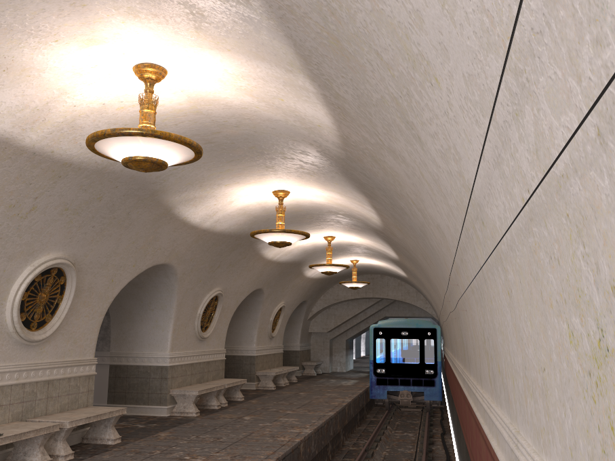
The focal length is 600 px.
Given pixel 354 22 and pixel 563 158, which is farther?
pixel 354 22

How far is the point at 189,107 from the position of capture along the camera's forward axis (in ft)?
21.1

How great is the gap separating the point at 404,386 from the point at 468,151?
54.9 ft

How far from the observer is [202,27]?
4537 mm

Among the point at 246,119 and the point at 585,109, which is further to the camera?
the point at 246,119

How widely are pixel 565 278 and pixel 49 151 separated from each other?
619 cm

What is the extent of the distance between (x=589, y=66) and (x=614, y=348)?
51cm

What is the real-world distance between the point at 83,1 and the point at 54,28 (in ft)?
1.63

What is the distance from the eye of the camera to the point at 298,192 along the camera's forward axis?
402 inches

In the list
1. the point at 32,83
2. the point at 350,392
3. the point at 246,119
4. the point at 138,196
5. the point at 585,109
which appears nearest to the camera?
the point at 585,109

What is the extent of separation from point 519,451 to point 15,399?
6993 millimetres

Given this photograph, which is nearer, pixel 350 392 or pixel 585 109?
pixel 585 109

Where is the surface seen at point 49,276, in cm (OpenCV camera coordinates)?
(-358, 64, 841)

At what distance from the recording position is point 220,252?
40.8 feet

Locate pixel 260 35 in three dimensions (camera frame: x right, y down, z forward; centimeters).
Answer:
(-33, -136, 422)

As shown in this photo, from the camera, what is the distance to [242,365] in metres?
17.8

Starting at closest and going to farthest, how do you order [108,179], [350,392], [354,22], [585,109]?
[585,109] < [354,22] < [108,179] < [350,392]

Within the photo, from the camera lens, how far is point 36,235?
7.38 metres

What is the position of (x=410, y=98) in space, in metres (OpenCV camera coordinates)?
(0.48, -0.61, 2.79)

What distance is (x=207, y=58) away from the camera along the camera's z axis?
16.9ft

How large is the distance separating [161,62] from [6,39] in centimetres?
122

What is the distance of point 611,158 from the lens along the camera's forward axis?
882 mm

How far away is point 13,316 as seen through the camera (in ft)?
24.4
